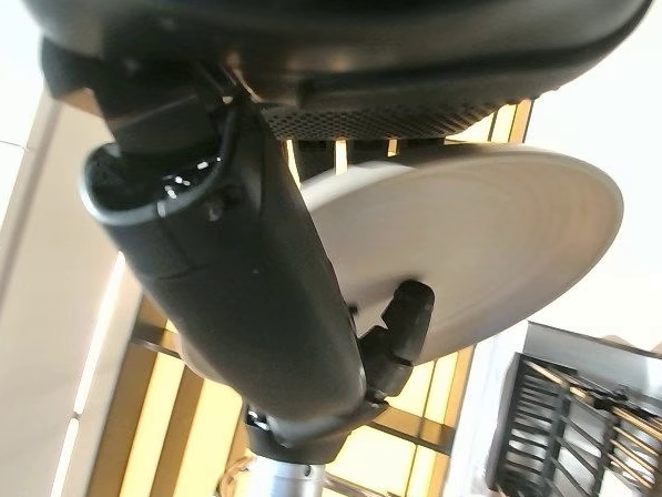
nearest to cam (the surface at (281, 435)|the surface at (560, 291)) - the surface at (281, 435)
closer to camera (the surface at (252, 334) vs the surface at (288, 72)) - the surface at (288, 72)
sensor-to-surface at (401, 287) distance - 0.17 metres
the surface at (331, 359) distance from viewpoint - 0.08 metres
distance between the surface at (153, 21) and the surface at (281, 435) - 0.18 metres
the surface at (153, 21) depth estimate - 0.04 metres
